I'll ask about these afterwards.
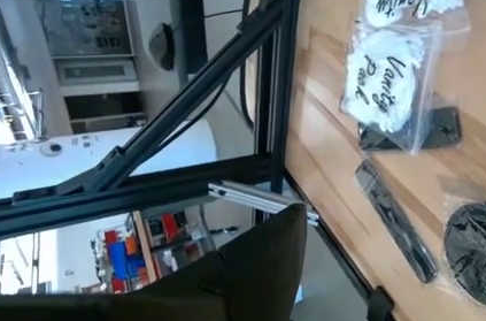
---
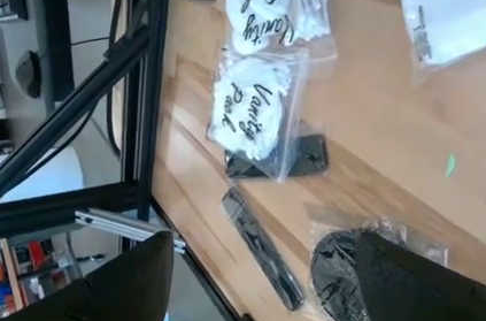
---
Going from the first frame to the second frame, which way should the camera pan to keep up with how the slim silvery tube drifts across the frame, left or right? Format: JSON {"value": "left"}
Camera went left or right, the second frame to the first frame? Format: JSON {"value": "left"}
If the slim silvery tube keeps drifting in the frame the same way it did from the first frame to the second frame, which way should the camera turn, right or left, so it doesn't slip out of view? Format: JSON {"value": "left"}
